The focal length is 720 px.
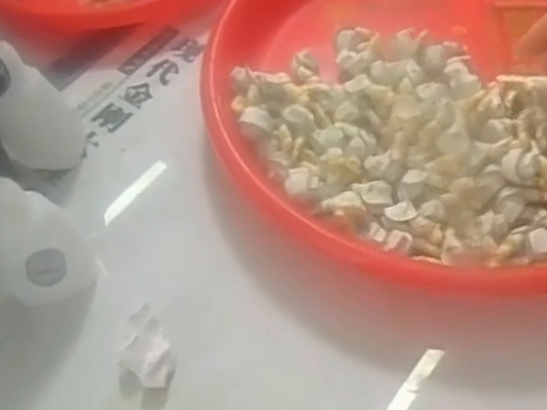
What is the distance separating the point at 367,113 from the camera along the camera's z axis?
0.408 meters

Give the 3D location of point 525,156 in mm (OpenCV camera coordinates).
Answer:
(126, -24, 355)

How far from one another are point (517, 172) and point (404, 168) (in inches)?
2.36

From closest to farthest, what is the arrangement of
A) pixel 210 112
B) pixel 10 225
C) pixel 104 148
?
1. pixel 10 225
2. pixel 210 112
3. pixel 104 148

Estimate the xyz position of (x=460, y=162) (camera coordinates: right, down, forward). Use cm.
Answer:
(9.9, -2.2, 37.9)

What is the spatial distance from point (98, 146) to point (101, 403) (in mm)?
158

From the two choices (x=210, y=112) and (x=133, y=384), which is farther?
(x=210, y=112)

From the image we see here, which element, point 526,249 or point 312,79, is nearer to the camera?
point 526,249

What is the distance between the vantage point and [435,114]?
38.2 centimetres

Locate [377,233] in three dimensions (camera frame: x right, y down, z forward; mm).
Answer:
(53, 14, 370)

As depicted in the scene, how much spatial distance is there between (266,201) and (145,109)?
132 millimetres

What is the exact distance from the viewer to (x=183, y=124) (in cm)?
44.6

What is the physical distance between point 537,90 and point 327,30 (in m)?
0.140

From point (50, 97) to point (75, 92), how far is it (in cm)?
6.2

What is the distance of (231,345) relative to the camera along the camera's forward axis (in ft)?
1.173

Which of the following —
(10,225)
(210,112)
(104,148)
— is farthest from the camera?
(104,148)

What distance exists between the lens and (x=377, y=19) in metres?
0.475

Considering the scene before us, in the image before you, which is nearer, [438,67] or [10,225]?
[10,225]

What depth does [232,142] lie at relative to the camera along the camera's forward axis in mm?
389

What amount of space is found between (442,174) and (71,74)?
0.250m

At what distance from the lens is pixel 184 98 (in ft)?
1.501

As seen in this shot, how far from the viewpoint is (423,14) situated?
0.475 meters

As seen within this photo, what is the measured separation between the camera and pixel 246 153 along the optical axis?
391mm
